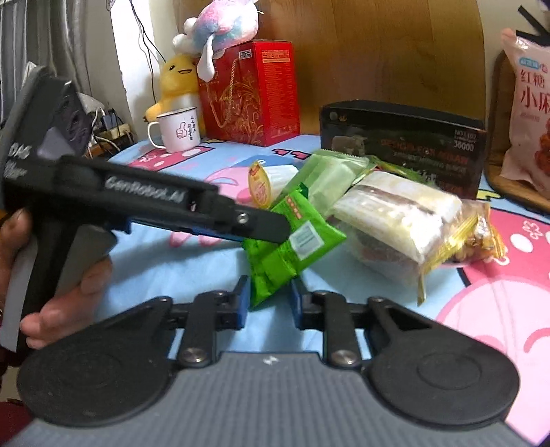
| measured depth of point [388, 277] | 15.9 cm |
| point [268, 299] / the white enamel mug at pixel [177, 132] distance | 43.6 cm |
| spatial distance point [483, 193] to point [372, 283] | 21.8 cm |
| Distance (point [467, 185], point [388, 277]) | 17.1 cm |
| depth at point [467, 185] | 22.0 cm |
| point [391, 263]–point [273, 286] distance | 7.6 cm |
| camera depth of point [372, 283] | 16.1 cm |
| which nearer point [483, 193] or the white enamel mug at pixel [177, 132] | point [483, 193] |
